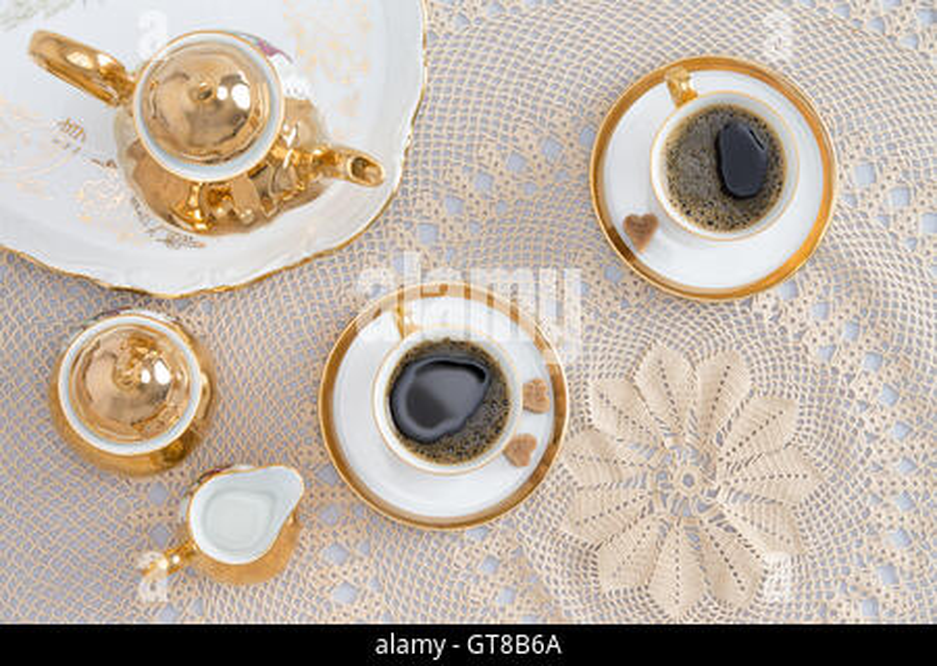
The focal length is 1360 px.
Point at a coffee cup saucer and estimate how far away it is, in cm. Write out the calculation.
Location: (404, 477)
Edge pixels: (413, 525), (461, 286)
Span in pixels = √((461 − 413)² + (525 − 286)²) = 244 px
Physical span ≈ 13.4 cm
Depth = focal length × physical span / span in pixels = 1360 × 13.4 / 244 = 74.7 cm
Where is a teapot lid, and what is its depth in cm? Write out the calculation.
Location: (209, 105)
Edge pixels: (155, 152), (263, 57)
Span in pixels = √((263 − 155)² + (152 − 57)²) = 144 px
Physical span ≈ 6.6 cm
Depth = focal length × physical span / span in pixels = 1360 × 6.6 / 144 = 62.3 cm
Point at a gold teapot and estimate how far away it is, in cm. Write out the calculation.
Location: (213, 127)
Edge pixels: (30, 53), (375, 186)
Span in pixels = √((375 − 30)² + (186 − 53)²) = 370 px
Physical span ≈ 17.1 cm
Depth = focal length × physical span / span in pixels = 1360 × 17.1 / 370 = 62.9 cm
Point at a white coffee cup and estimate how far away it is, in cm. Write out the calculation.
Location: (696, 107)
Edge pixels: (667, 75), (771, 223)
Span in pixels = √((771 − 667)² + (223 − 75)²) = 181 px
Physical span ≈ 9.5 cm
Depth = focal length × physical span / span in pixels = 1360 × 9.5 / 181 = 71.4 cm
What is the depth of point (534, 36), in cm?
74.9
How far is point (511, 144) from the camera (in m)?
0.755
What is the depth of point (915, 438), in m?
0.769
